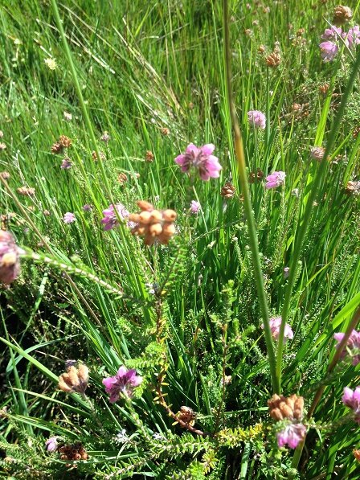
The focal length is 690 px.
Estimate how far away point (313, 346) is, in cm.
42.9
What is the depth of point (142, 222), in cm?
30.2
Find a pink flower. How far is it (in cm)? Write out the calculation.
Position in the image: (200, 161)
Edges: (178, 155), (220, 169)
Size in pixels = sqrt((220 - 178)**2 + (169 - 155)**2) = 44 px
Actual size ~ 2.2 cm
Distance = focal length * actual size / size in pixels = 690 * 2.2 / 44 = 34.5 cm
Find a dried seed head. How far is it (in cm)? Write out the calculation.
Position in the image: (286, 407)
Edges: (268, 407), (303, 407)
Size in pixels = 303 - 268 = 35 px
Actual size ~ 1.6 cm
Distance = focal length * actual size / size in pixels = 690 * 1.6 / 35 = 31.5 cm
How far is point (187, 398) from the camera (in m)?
0.44
